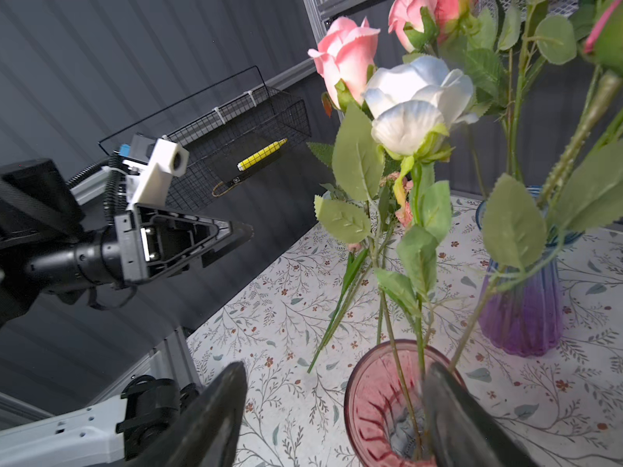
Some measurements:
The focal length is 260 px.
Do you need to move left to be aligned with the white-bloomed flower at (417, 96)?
no
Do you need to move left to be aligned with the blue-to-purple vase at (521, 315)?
no
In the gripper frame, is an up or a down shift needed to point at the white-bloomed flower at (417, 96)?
The gripper should go up.
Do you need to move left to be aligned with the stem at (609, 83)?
no
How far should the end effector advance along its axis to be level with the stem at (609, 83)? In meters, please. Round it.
Roughly 0.06 meters.
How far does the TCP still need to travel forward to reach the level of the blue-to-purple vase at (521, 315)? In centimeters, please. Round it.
19 centimeters ahead.
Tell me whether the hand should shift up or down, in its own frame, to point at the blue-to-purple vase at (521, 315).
It's down.
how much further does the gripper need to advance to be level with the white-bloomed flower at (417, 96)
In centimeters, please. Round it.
That'd be 12 centimeters.
